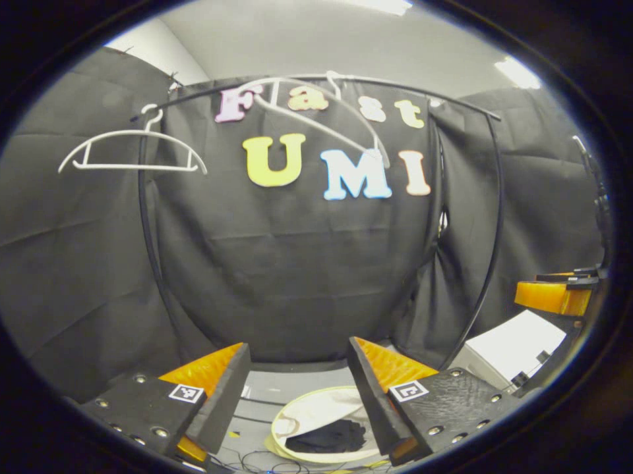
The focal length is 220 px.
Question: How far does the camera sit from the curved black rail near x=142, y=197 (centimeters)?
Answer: Roughly 38.3 cm.

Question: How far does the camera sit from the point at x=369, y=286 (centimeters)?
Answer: Roughly 111.3 cm.

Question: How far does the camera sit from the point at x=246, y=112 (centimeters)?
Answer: Roughly 99.3 cm.

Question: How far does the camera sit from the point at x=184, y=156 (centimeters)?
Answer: Roughly 92.7 cm.

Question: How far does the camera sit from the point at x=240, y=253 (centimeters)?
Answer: Roughly 99.3 cm.

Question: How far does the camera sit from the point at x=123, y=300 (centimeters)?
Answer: Roughly 57.8 cm.

